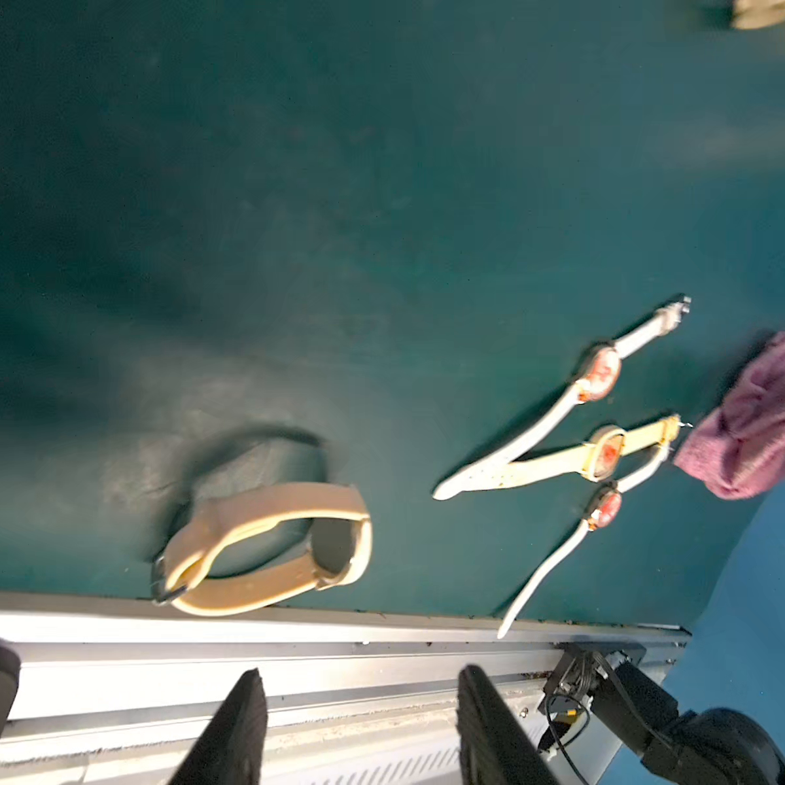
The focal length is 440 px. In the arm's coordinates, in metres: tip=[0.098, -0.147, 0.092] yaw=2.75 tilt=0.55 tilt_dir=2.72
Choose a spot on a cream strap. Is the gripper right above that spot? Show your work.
Cream strap: at (233, 519)
Spot straight below the gripper: (268, 524)
Offset right in the image ≈ -0.010 m
Offset up in the image ≈ 0.003 m
Image right, in the arm's axes = (cos(yaw), sin(yaw)) = (cos(2.75), sin(2.75)) = (-0.924, 0.382)
Image up, in the arm's axes = (-sin(yaw), cos(yaw)) = (-0.382, -0.924)
Move = offset right * image right + offset up * image up = -0.010 * (-0.924, 0.382) + 0.003 * (-0.382, -0.924) = (0.008, -0.007) m
Target = tip + move = (0.098, -0.147) + (0.008, -0.007) = (0.106, -0.154) m
Length of the move = sqrt(0.008^2 + (-0.007)^2) = 0.011 m
Lined up (within 0.02 m)? 0.011 < 0.02, so yes
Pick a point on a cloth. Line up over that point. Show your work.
Cloth: at (738, 451)
Spot straight below the gripper: (268, 524)
Offset right in the image ≈ 0.364 m
Offset up in the image ≈ -0.083 m, ignoring height (the point only appears above the landing spot because of the viewpoint)
Image right, in the arm's axes = (cos(yaw), sin(yaw)) = (cos(2.75), sin(2.75)) = (-0.924, 0.382)
Image up, in the arm's axes = (-sin(yaw), cos(yaw)) = (-0.382, -0.924)
Move = offset right * image right + offset up * image up = 0.364 * (-0.924, 0.382) + (-0.083) * (-0.382, -0.924) = (-0.305, 0.216) m
Target = tip + move = (0.098, -0.147) + (-0.305, 0.216) = (-0.207, 0.069) m
Length of the move = sqrt((-0.305)^2 + 0.216^2) = 0.374 m
Already lined up (within 0.02 m)? 0.374 >= 0.02, so no
